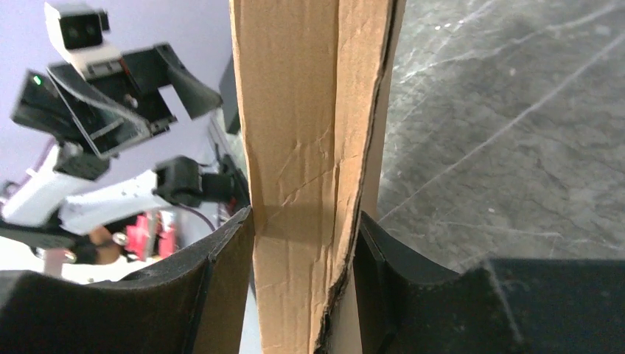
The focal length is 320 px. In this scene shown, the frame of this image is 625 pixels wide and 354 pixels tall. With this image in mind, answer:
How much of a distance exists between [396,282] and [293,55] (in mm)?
73

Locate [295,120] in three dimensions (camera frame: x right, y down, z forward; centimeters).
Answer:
(-0.8, -1.9, 11.0)

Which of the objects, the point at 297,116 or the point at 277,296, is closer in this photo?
the point at 297,116

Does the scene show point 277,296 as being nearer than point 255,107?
No

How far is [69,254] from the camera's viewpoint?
58.0cm

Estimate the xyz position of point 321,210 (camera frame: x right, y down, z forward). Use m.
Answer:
(0.001, 0.013, 0.122)

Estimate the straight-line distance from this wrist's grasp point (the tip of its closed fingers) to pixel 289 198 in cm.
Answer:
2.9

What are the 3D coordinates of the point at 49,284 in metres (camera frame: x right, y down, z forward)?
(-0.031, 0.013, 0.037)

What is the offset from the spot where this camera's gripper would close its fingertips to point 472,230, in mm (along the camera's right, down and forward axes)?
(131, 26, 110)

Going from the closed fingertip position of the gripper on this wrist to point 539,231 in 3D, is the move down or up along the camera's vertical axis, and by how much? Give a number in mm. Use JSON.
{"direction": "down", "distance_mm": 21}

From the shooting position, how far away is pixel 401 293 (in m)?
0.060

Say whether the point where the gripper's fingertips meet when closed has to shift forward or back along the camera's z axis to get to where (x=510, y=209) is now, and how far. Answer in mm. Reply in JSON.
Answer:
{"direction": "forward", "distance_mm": 88}

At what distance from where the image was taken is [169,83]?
0.408 m

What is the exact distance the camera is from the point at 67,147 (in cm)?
44.5

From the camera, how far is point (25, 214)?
513 mm

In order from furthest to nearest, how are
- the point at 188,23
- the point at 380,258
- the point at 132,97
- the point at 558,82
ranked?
the point at 188,23 → the point at 132,97 → the point at 558,82 → the point at 380,258

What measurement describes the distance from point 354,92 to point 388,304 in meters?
0.062

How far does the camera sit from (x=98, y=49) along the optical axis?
0.365 m

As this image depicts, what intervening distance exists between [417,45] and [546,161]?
170 millimetres

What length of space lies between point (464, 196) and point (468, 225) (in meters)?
0.024

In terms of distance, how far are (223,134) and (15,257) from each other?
45.2 centimetres

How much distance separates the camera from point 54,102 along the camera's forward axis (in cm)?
37.3

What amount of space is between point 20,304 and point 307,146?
0.088 meters

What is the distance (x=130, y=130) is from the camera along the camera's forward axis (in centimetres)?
32.0

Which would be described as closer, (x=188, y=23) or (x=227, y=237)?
(x=227, y=237)

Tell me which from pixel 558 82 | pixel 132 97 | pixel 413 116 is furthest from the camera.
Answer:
pixel 132 97

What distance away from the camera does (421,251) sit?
0.970 ft
